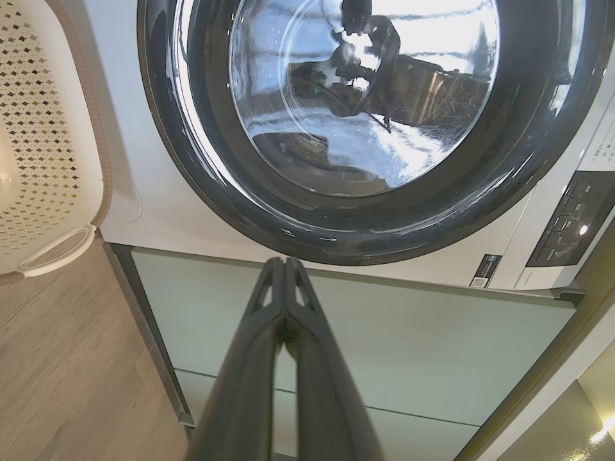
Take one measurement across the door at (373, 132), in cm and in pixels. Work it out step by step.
Physical size ~ 45.7 cm
Endpoints: (159, 132), (576, 132)
Size in the image = 576 - 159 = 417 px
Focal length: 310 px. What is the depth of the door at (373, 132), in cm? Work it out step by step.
Distance from the camera = focal length * physical size / size in the image = 310 * 45.7 / 417 = 34.0 cm
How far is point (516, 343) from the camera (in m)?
0.515
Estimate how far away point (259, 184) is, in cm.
41.7
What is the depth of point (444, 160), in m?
0.378
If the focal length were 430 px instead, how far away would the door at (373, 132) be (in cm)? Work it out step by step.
Distance from the camera = focal length * physical size / size in the image = 430 * 45.7 / 417 = 47.1 cm
